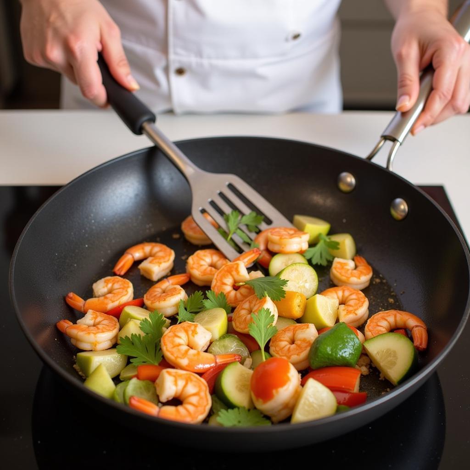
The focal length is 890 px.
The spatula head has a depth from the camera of 81.5 centimeters.
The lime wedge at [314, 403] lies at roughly 56.3 centimeters from the camera.
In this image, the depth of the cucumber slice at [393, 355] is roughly 61.8 centimeters.
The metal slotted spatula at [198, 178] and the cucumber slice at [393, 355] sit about 24.1 centimeters from each other.
